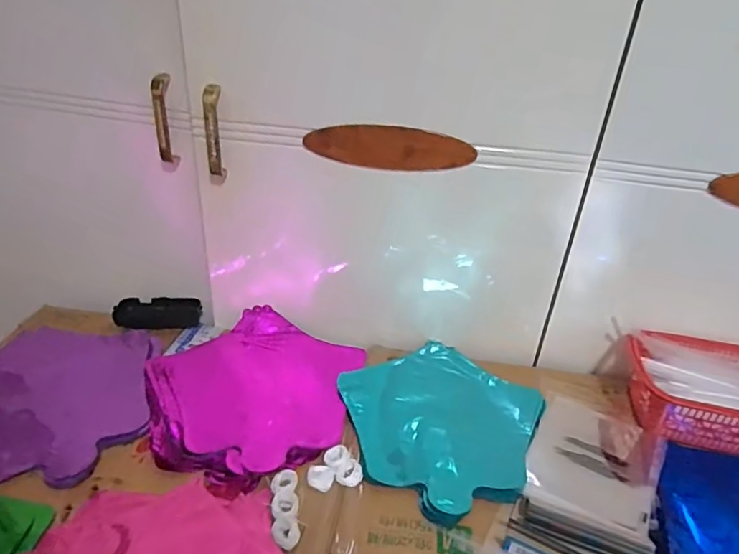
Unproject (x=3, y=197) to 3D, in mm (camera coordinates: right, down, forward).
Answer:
(-657, -142, 1002)

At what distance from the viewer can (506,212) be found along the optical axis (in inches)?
26.18

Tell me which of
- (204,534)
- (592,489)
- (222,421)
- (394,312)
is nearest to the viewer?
(204,534)

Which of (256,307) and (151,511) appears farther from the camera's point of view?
(256,307)

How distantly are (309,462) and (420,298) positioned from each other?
0.269 m

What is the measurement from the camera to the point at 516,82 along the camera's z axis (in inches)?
27.98

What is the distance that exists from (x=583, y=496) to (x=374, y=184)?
40.4 cm

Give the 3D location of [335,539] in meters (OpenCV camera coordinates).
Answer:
(-0.031, 0.239, 0.496)

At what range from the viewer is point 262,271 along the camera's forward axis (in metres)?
0.739

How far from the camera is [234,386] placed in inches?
25.94

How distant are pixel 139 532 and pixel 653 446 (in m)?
0.550

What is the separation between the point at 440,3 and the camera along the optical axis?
68.2 centimetres

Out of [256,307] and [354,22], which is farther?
[256,307]

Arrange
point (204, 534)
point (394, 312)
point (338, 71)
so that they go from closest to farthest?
point (204, 534), point (338, 71), point (394, 312)

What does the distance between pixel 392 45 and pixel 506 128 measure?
0.185 meters

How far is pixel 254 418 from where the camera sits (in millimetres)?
612

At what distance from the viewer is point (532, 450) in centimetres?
59.1

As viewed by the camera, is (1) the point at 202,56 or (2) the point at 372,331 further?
(2) the point at 372,331

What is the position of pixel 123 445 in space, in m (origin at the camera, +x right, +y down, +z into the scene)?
(-0.254, 0.174, 0.568)

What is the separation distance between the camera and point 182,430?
58.7cm

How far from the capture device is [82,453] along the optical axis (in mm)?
551

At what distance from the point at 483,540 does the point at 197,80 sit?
561 mm

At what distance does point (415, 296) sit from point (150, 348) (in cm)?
34.9
